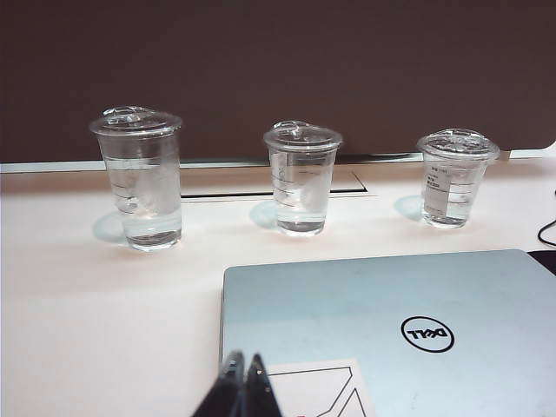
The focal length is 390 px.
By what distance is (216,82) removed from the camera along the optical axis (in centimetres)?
65.9

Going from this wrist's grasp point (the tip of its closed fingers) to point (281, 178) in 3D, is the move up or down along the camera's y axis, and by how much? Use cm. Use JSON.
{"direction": "up", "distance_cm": 7.5}

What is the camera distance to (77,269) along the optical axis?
0.429 m

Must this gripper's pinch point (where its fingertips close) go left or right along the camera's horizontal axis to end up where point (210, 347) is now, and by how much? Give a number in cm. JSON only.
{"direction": "left", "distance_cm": 5.3}

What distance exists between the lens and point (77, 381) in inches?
11.68

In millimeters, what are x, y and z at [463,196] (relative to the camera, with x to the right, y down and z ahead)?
(225, -16, 500)

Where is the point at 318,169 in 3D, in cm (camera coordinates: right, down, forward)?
(3.8, -4.6, 45.8)

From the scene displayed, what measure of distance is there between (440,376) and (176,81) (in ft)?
1.882

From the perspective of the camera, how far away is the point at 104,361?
0.315m

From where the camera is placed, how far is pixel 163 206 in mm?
451

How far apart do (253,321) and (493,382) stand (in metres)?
0.181

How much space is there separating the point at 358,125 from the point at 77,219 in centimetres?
48.3

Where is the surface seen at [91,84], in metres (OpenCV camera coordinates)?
(-0.313, -0.202, 0.640)

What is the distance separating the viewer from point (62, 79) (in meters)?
0.632

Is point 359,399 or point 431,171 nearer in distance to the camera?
point 359,399

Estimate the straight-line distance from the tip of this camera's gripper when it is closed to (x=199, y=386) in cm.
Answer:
22.7

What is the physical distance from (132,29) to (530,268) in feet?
2.051

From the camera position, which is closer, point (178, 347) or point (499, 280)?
point (178, 347)

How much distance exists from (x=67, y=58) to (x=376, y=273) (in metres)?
0.572

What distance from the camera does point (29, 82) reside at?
0.629 metres

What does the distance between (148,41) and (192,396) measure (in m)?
0.540

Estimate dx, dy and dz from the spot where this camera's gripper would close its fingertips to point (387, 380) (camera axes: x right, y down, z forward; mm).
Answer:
(80, 81, 181)

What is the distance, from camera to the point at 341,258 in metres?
0.454

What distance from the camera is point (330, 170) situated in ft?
1.562

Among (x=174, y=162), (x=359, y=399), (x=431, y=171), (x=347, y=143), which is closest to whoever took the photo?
(x=359, y=399)

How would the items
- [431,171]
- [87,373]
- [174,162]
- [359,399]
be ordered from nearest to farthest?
[359,399] → [87,373] → [174,162] → [431,171]

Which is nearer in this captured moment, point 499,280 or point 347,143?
point 499,280
